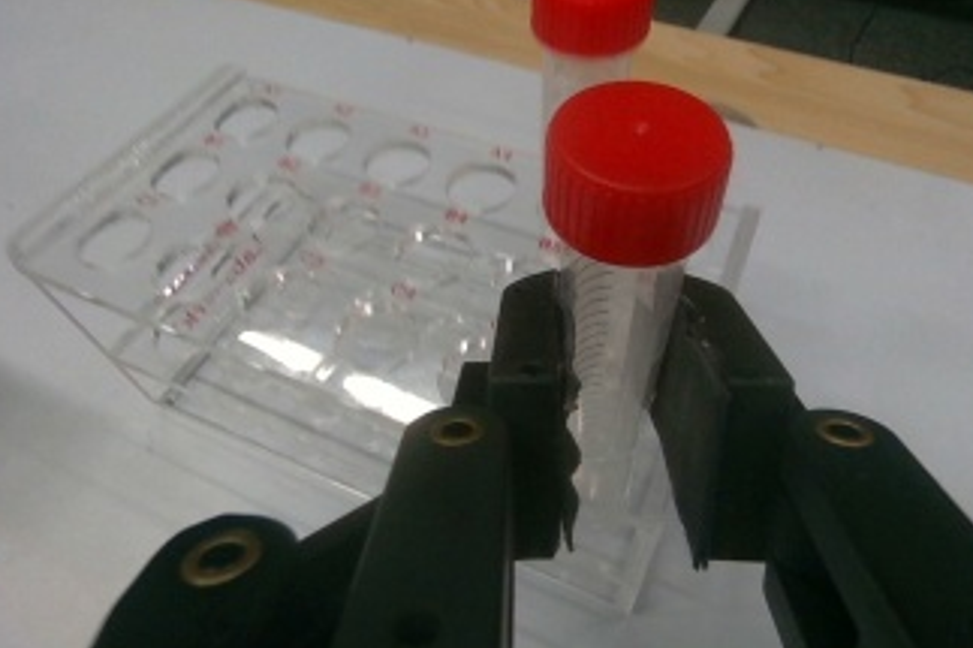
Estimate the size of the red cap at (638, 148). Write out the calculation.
Physical size: about 1.8 cm
Opposite edges: (638, 82), (638, 266)
Size in pixels = 266 - 82 = 184 px
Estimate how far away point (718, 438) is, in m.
0.075
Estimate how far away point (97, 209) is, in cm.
15.5
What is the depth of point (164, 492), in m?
0.186
